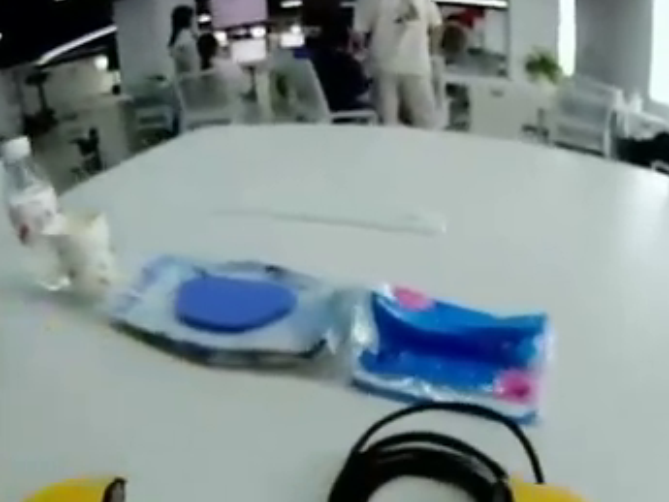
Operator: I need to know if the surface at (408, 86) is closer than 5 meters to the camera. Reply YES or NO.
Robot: YES
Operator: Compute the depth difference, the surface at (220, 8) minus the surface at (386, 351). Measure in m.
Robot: The surface at (220, 8) sits 2.88 meters further back.
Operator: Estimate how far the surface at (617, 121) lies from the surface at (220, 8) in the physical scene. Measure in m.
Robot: It comes to 3.37 meters.
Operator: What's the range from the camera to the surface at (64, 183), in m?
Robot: Close to 3.75 meters.
